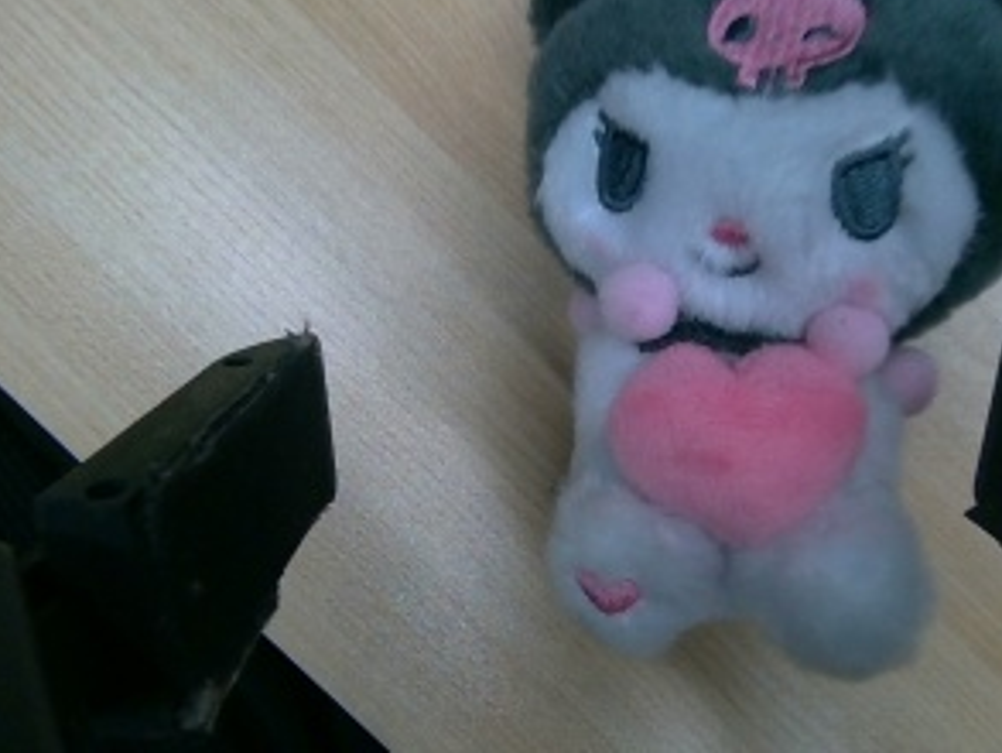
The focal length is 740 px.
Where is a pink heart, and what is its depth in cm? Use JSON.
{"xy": [736, 432], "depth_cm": 8.8}
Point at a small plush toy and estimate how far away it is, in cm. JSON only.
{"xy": [795, 80], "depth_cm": 8.9}
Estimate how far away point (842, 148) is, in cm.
8.8
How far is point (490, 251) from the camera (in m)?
0.138
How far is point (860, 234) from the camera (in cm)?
8.9
